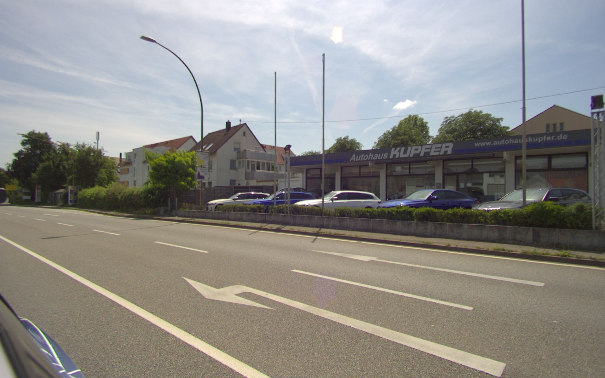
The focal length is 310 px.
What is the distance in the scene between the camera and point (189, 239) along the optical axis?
10747 millimetres

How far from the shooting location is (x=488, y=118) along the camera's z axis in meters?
39.1

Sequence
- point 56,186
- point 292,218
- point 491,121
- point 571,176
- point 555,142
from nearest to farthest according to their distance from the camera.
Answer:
point 292,218
point 555,142
point 571,176
point 491,121
point 56,186

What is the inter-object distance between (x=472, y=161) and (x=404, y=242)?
1420 centimetres

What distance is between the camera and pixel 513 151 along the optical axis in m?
17.0

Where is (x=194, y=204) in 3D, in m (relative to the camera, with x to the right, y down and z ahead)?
(-7.89, 1.21, 23.92)

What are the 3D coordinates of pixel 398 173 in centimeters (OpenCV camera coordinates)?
(825, -115, 2571)

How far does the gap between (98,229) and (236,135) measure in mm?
32875

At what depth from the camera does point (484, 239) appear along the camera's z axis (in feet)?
28.2

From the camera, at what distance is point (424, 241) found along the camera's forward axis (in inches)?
342

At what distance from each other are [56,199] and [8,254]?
5750 cm

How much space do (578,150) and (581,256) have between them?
1385 centimetres

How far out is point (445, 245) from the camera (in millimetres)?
7980

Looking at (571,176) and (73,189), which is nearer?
(571,176)

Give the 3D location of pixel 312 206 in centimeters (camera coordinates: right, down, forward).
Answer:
(69, 84, 1469)

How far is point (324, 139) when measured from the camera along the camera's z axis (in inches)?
525

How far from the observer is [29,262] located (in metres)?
7.09

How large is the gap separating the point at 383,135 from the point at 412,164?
25.5 m

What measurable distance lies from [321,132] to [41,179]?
6152 centimetres

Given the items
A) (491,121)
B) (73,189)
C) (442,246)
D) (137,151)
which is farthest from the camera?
(137,151)

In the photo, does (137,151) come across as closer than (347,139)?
No

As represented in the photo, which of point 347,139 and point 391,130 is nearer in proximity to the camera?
point 391,130

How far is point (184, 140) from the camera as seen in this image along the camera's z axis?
6375 cm
